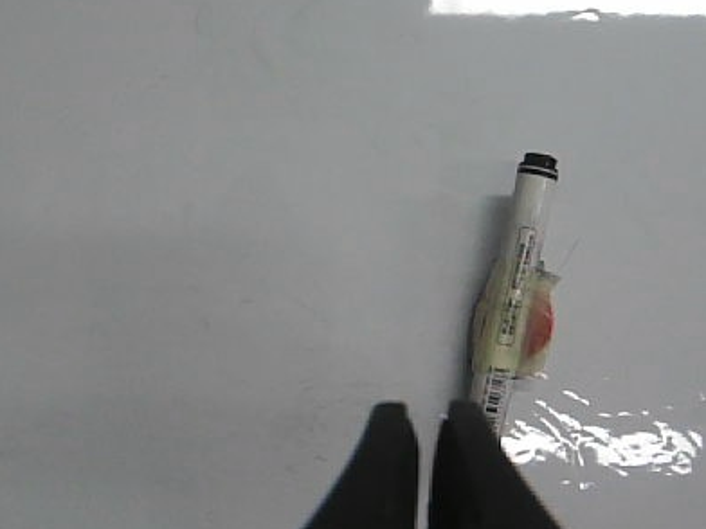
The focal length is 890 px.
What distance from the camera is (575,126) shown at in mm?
353

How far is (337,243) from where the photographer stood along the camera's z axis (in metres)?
0.35

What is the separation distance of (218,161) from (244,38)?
0.167 feet

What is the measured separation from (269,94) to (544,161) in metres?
0.11

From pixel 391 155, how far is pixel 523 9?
8.3 cm

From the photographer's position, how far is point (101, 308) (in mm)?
344

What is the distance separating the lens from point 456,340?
1.125ft

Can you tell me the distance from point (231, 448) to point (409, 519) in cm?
25.6

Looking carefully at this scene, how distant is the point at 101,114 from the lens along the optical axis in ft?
1.16

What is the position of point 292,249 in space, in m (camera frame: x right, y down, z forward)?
(-0.023, -0.006, 0.347)

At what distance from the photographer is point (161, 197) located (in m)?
0.35

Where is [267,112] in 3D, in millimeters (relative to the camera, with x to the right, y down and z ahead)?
(-34, -60, 353)

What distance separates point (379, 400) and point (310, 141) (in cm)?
10.4

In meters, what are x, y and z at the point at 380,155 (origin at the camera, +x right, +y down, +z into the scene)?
(0.011, -0.043, 0.351)

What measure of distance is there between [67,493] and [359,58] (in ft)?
0.64

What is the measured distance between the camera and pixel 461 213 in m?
0.35

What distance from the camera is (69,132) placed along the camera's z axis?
35.2 centimetres

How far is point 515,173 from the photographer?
1.150 feet
